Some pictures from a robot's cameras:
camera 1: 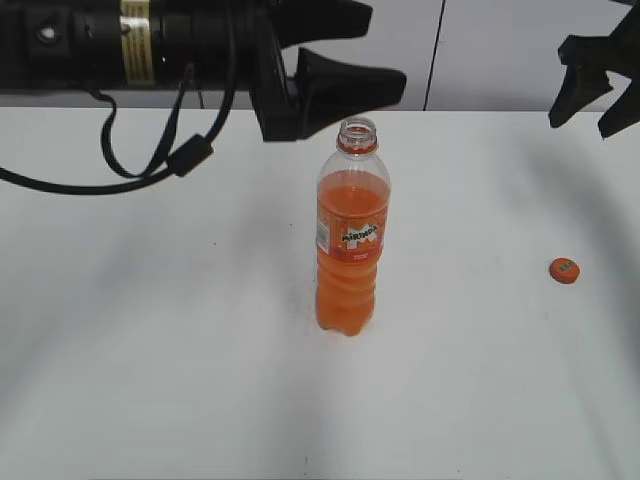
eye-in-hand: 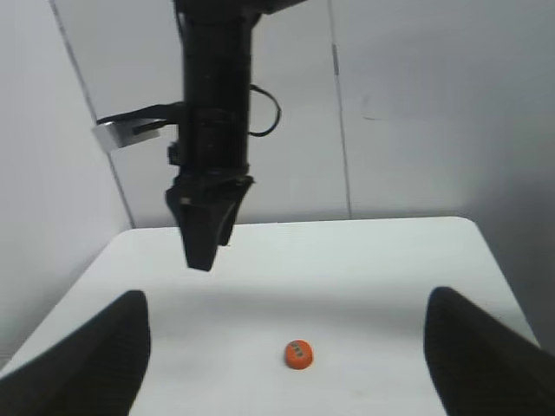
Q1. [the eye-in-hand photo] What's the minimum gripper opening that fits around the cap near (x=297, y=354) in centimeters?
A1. My estimate is 3.1 centimetres.

